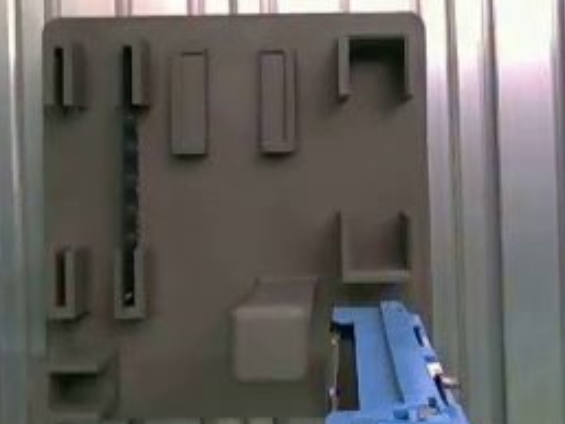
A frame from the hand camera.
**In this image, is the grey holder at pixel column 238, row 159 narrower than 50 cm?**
yes

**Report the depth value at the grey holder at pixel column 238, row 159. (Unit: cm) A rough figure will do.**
46

